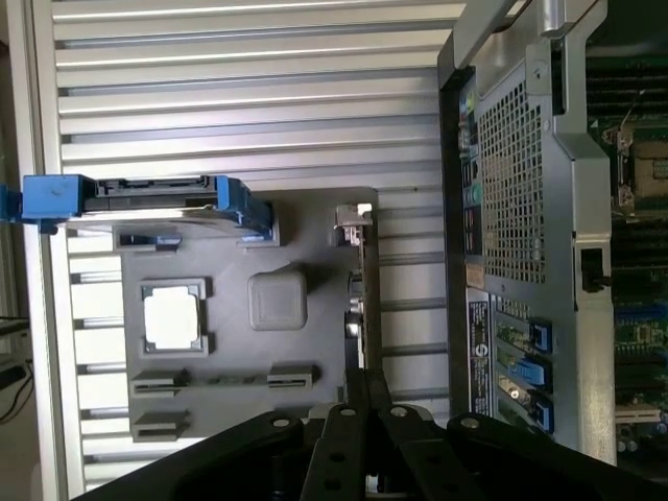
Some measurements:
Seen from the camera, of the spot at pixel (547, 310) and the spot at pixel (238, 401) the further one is the spot at pixel (238, 401).
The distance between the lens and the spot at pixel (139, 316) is 345 mm.
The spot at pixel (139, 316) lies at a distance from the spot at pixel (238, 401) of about 110 mm.
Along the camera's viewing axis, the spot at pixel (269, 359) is 347 mm out.
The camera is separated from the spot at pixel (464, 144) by 319 mm.
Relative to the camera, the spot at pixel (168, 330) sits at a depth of 333 mm.
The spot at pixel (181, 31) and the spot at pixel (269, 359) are 291 mm apart.
